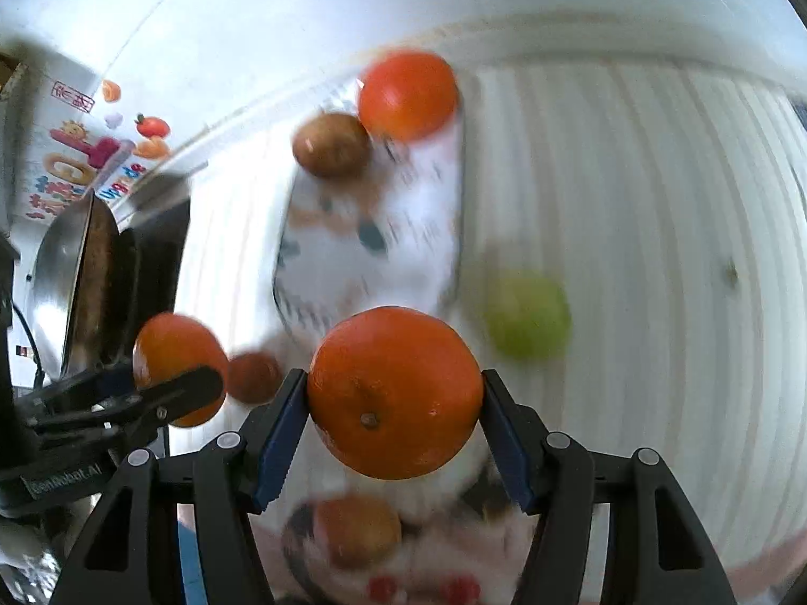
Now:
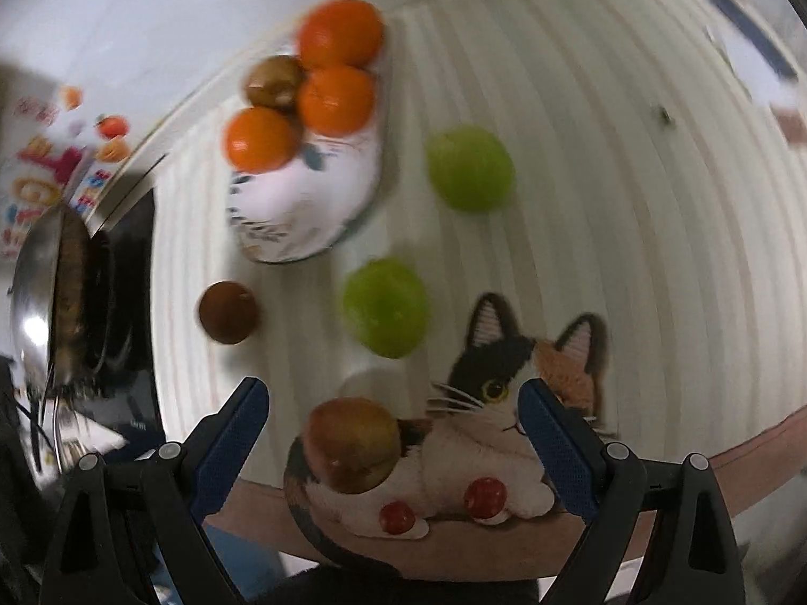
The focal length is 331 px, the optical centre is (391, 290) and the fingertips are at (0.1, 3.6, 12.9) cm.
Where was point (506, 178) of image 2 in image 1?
[558, 337]
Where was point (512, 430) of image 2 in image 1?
[500, 542]
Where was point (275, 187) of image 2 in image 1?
[327, 266]
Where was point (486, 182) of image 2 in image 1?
[537, 341]
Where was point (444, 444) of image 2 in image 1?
[437, 546]
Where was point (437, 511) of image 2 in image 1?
[417, 590]
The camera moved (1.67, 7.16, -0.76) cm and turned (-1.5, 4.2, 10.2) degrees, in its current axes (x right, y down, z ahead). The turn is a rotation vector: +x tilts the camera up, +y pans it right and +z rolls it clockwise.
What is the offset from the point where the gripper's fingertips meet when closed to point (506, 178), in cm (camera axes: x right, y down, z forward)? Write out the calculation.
In image 1: (558, 337)
Lens distortion: too large to triangulate
Depth by eye: about 17.9 cm
Right of the camera: about 6.8 cm
Down from the camera: about -6.6 cm
From the fingertips = (right, down, depth) - fingertips = (6.8, -6.6, 17.9) - (0.1, 3.6, 12.9) = (6.7, -10.2, 5.0) cm
Between the fingers? no
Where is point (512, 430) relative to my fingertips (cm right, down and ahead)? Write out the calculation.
In image 1: (500, 542)
Lens distortion: too large to triangulate
Depth by eye: about 19.5 cm
Right of the camera: about 8.0 cm
Down from the camera: about 9.2 cm
From the fingertips = (right, down, depth) - fingertips = (8.0, 9.2, 19.5) - (0.1, 3.6, 12.9) = (7.9, 5.6, 6.6) cm
Between the fingers? no
